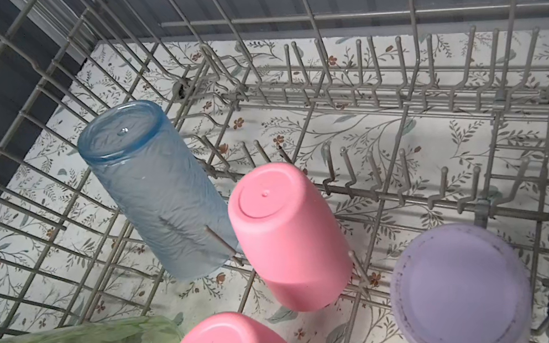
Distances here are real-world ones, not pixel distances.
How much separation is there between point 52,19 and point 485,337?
0.899 meters

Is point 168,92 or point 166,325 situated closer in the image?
point 166,325

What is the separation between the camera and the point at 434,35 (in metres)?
0.458

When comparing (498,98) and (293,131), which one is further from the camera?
(293,131)

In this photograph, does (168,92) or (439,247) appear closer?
(439,247)

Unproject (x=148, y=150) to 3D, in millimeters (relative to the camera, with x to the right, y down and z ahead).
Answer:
(-88, -12, 298)

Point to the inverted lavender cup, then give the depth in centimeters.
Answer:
(463, 298), 14.4 centimeters

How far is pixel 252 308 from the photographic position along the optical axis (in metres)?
0.383

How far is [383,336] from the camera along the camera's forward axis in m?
0.309

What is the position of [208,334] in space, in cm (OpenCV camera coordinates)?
(-3.9, 9.6, 23.2)

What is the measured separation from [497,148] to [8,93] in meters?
0.816

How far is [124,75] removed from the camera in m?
0.721

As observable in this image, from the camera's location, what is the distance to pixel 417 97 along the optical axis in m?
0.421

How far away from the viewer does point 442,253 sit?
15.8 cm

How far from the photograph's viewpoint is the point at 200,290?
424mm

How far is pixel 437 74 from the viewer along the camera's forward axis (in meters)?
0.426

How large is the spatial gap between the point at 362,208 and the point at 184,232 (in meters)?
0.175

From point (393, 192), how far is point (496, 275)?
0.237 metres
